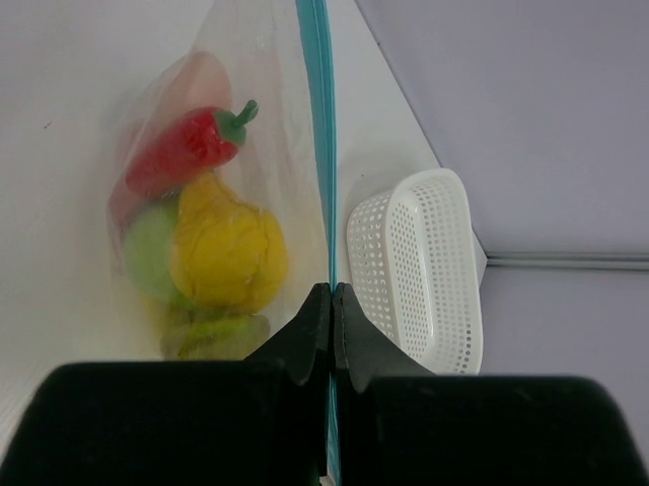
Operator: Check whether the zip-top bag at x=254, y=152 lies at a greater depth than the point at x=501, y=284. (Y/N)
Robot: N.
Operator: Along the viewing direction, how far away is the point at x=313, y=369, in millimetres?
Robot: 73 mm.
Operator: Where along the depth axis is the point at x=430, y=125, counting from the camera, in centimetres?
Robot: 70.8 cm.
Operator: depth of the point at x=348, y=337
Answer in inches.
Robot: 3.7 in.
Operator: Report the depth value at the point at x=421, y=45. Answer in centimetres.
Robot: 59.4 cm.
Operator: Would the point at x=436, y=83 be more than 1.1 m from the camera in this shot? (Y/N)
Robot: N.
